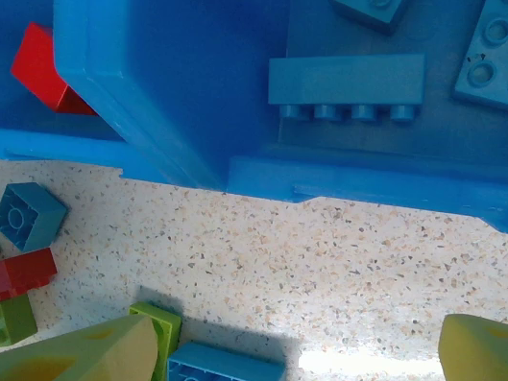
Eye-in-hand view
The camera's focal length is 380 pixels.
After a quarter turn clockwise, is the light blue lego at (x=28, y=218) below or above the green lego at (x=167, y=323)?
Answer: above
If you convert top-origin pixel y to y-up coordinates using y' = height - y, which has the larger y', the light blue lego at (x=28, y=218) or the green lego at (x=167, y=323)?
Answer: the light blue lego
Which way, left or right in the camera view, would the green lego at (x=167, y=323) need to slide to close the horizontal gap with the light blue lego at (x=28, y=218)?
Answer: left
